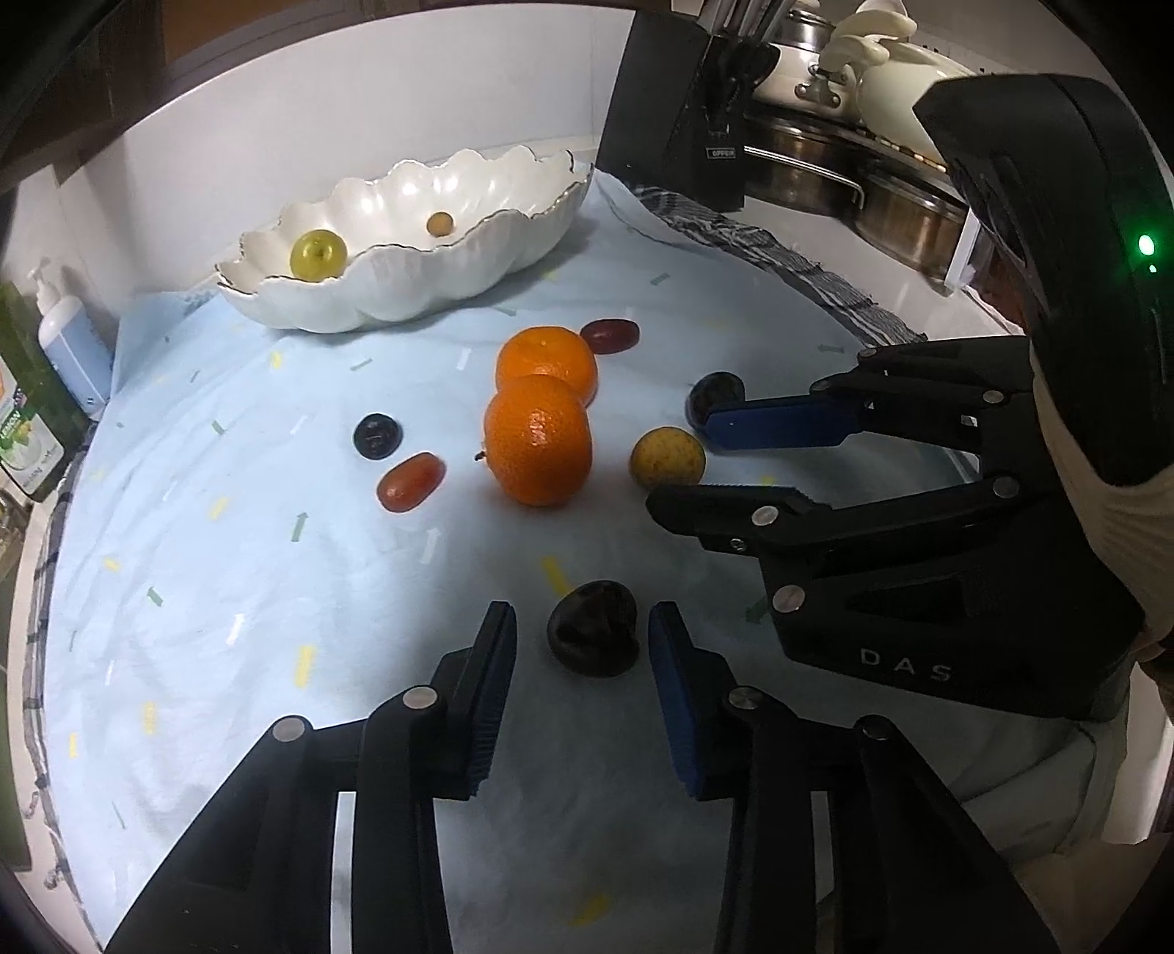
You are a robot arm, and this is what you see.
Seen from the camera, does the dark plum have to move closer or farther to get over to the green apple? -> Farther
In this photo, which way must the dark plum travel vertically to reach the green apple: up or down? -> Up
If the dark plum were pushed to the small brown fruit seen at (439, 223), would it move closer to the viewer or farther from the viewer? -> Farther
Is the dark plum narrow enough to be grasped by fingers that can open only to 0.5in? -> No
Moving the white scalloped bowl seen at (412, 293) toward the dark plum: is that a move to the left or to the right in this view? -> Right
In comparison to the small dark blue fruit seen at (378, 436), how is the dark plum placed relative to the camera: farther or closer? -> Closer
